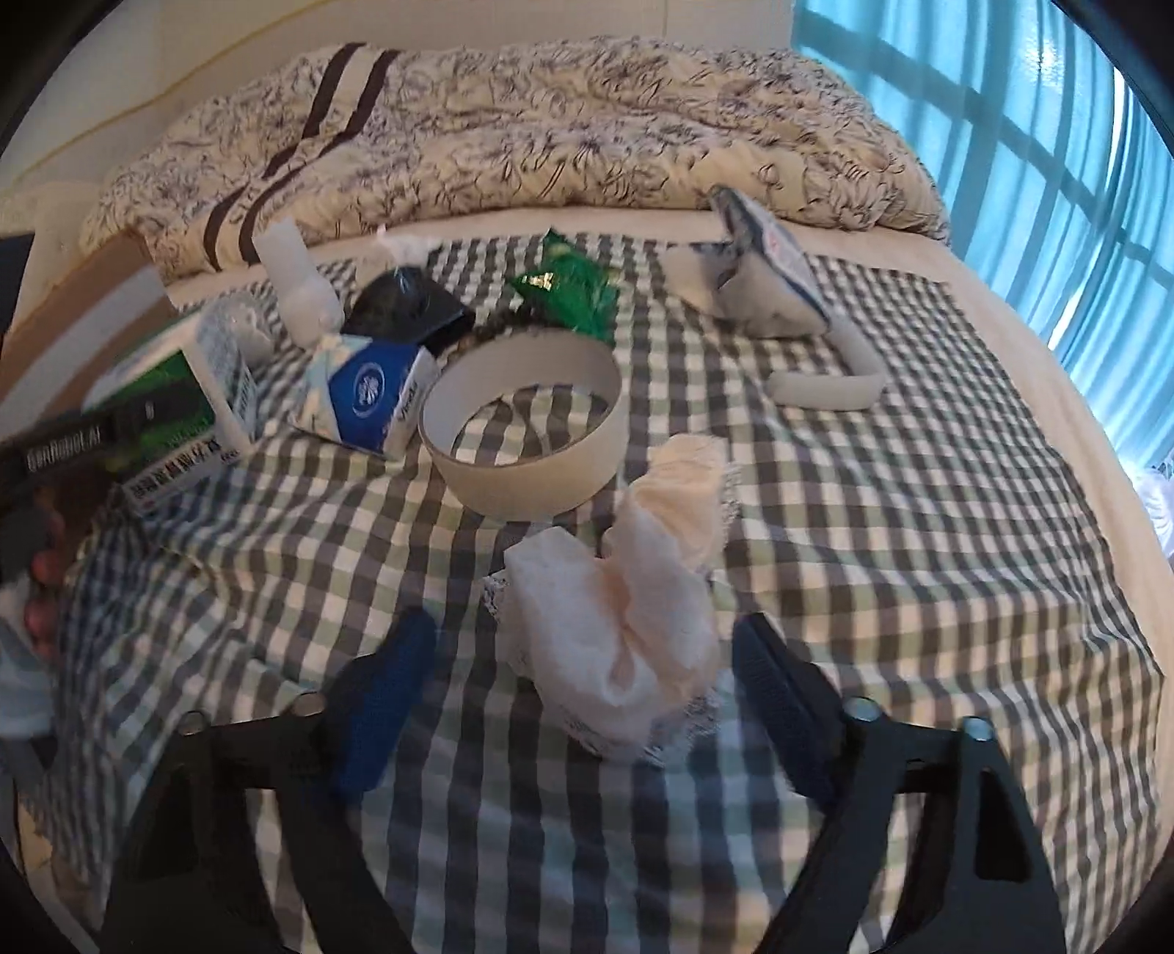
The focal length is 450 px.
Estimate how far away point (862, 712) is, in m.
0.066
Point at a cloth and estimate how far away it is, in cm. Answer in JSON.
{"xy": [881, 588], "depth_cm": 13.9}
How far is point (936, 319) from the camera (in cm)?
27.5
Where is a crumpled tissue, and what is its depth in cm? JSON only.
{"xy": [632, 610], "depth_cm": 10.6}
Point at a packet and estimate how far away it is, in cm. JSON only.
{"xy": [367, 390], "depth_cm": 18.5}
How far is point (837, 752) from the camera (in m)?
0.060
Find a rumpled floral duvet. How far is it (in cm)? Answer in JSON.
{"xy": [551, 125], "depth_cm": 41.3}
